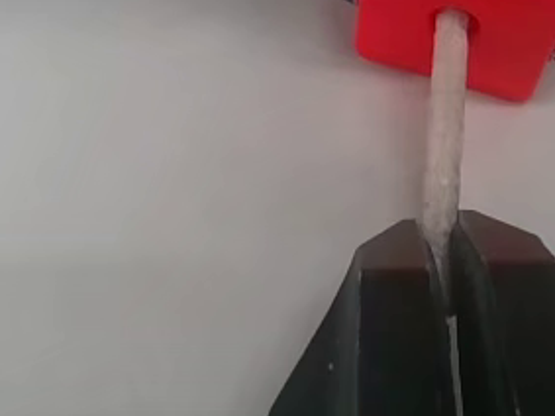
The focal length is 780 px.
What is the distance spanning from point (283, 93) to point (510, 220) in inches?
1.53

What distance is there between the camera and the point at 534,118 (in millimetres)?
112

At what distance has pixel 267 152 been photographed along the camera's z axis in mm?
112

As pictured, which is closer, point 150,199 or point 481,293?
point 481,293

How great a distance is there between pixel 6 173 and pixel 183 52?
32mm

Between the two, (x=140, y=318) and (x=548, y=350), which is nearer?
(x=548, y=350)

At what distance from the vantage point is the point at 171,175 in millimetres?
112

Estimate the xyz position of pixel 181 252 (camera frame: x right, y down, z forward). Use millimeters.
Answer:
(-13, 6, 106)

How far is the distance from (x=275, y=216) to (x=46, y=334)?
0.108 ft

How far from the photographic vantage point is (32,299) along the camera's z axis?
10.5cm

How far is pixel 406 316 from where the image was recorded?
0.070 m

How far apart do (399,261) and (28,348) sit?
0.168 ft

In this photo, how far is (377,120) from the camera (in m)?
0.113

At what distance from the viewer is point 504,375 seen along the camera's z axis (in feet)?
0.210

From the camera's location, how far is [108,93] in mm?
120

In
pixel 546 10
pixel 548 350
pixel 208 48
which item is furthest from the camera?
pixel 208 48

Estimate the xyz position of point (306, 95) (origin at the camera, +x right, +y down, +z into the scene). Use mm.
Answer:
(5, -17, 117)

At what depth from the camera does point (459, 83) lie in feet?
0.339

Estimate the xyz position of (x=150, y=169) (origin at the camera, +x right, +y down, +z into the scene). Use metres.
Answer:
(-0.018, -0.006, 0.113)

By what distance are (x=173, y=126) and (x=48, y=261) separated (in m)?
0.026

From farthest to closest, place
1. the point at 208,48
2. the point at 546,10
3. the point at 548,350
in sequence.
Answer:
the point at 208,48 → the point at 546,10 → the point at 548,350

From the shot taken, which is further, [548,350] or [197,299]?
[197,299]

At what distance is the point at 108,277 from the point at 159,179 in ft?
0.051
